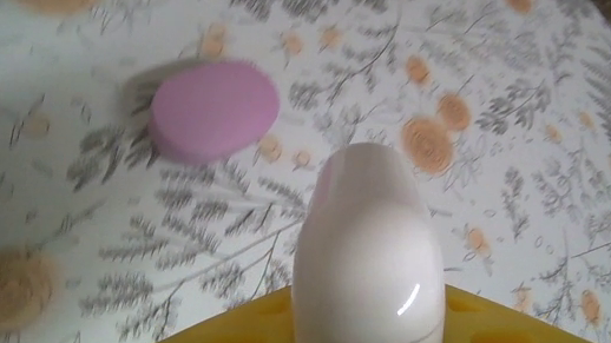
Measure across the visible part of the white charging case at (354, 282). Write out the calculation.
Physical size ≈ 2.0 cm
Endpoints: (293, 282), (444, 282)
Apparent size = 444 - 293 = 151 px
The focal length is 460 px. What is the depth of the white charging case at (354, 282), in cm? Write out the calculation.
Distance = focal length * physical size / apparent size = 460 * 2.0 / 151 = 6.1 cm
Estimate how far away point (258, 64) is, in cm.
25.3
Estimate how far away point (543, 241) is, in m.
0.317
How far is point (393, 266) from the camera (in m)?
0.057
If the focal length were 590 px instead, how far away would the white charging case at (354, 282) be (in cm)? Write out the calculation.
Distance = focal length * physical size / apparent size = 590 * 2.0 / 151 = 7.8 cm
